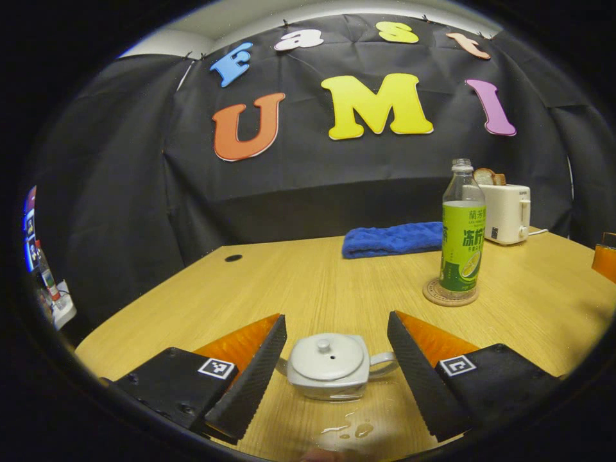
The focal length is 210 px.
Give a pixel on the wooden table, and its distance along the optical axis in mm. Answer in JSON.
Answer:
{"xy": [282, 282], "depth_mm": 369}

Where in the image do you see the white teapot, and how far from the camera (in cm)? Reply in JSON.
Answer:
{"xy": [335, 384], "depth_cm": 9.0}

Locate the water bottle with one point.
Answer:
[462, 234]

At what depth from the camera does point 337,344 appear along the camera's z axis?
114mm

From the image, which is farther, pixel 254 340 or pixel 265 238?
pixel 265 238

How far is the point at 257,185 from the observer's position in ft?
2.11

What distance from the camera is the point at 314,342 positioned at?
11.9 centimetres

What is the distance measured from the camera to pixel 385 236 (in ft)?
1.54

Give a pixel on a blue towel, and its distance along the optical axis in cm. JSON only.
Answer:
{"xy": [392, 239], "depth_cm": 44.2}

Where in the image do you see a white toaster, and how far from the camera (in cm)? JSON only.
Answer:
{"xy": [506, 212], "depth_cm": 29.1}

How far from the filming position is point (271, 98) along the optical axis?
610 mm

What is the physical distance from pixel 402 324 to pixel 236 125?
82.1cm

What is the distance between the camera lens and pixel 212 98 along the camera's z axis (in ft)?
2.17

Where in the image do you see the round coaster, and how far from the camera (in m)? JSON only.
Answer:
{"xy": [450, 296], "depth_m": 0.215}

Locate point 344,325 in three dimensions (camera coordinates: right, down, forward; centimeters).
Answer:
(4.2, 12.9, 22.0)

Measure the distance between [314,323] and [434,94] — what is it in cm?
80.7

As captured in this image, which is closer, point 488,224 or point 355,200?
point 488,224

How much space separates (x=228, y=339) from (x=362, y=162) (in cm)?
58.4

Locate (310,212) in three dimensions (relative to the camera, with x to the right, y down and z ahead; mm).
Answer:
(6, -63, 622)

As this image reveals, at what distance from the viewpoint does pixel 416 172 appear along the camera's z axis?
0.52 m

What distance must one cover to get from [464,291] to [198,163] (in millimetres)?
885

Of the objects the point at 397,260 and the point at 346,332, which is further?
the point at 397,260

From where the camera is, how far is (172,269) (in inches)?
27.26
